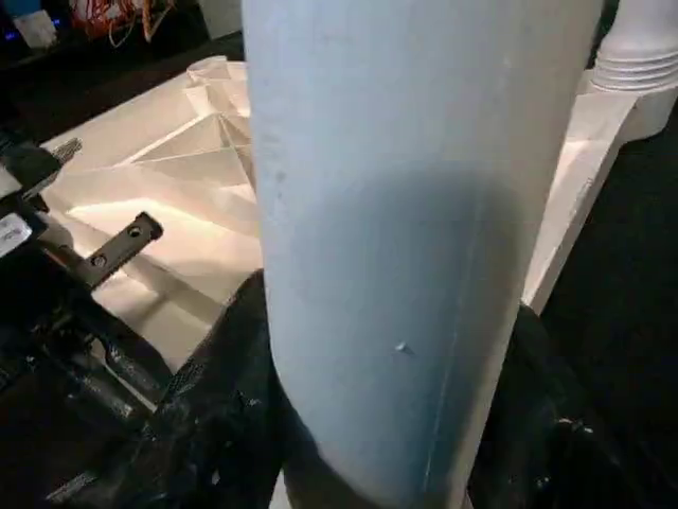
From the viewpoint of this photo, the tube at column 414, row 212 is 4.8 cm away.
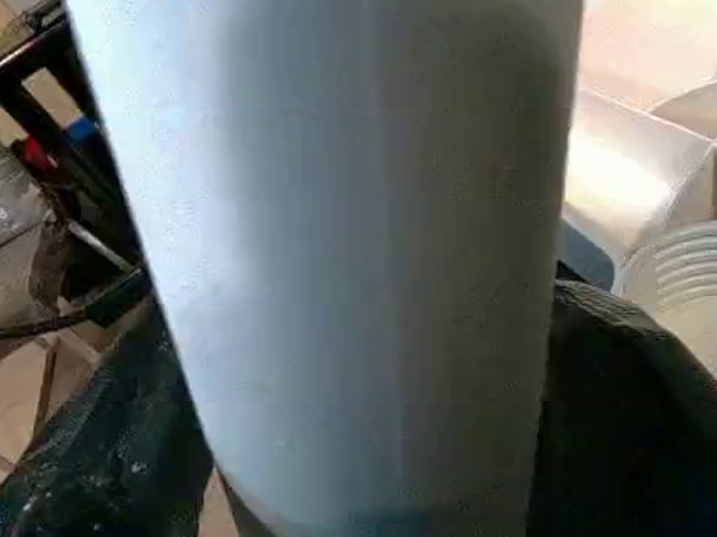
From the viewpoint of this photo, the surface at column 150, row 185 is 5.3 cm away.
